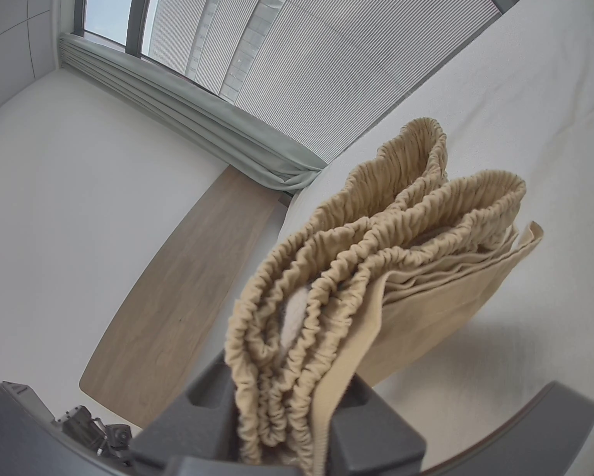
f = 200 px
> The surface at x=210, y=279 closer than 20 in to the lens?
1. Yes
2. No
2
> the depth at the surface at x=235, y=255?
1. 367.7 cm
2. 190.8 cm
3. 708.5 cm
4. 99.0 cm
4
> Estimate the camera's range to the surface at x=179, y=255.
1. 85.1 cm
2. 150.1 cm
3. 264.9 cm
1
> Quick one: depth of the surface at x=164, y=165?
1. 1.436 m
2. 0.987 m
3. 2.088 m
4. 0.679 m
2
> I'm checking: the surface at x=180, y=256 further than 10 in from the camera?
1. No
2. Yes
2
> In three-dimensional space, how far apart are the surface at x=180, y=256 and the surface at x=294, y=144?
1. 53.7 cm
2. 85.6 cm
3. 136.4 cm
2
